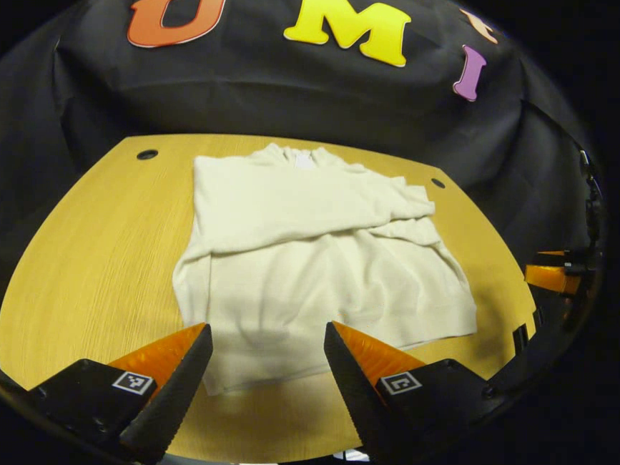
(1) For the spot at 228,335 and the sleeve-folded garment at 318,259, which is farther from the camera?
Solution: the sleeve-folded garment at 318,259
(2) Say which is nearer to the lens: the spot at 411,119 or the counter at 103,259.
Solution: the counter at 103,259
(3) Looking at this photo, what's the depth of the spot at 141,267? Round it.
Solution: approx. 20 cm
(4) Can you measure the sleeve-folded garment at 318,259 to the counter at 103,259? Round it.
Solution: approx. 27 cm
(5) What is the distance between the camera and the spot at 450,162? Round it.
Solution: approx. 75 cm
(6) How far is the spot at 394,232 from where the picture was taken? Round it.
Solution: approx. 33 cm
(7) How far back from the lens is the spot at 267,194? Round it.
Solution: approx. 34 cm
